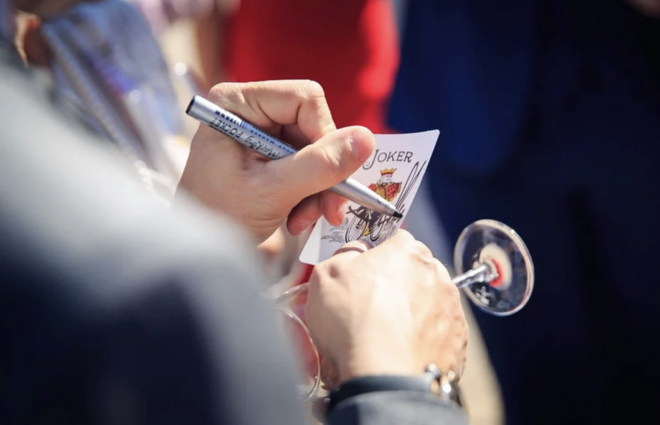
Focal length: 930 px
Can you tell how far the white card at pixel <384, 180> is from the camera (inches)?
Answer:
20.1 inches
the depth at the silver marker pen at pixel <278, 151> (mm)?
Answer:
495 millimeters
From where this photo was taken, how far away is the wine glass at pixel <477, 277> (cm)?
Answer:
54.5 centimeters
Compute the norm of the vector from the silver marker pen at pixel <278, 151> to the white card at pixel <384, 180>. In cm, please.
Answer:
6.1 centimeters
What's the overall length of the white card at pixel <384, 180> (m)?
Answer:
0.097 meters
